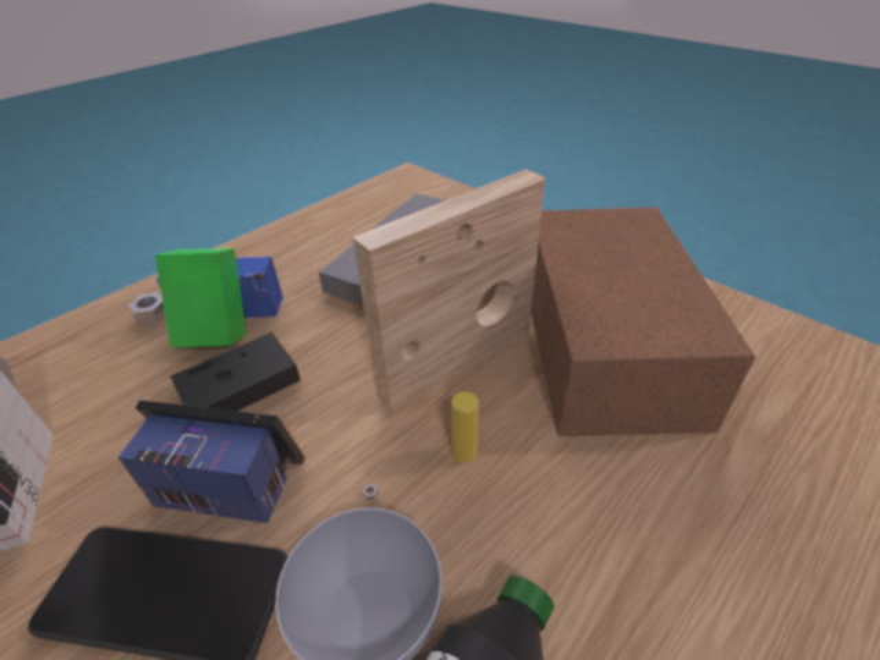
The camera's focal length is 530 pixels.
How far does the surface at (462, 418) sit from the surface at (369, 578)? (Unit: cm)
12.0
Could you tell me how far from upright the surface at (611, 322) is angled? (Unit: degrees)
90
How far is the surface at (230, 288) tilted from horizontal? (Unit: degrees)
90
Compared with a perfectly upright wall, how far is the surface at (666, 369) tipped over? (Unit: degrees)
0
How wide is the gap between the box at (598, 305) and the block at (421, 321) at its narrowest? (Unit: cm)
0.6
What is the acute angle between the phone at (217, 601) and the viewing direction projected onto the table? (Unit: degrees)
80
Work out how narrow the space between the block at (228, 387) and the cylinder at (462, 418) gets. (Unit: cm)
15.9
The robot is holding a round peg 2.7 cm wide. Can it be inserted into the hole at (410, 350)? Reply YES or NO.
NO
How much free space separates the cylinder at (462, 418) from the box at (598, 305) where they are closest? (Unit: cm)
6.8
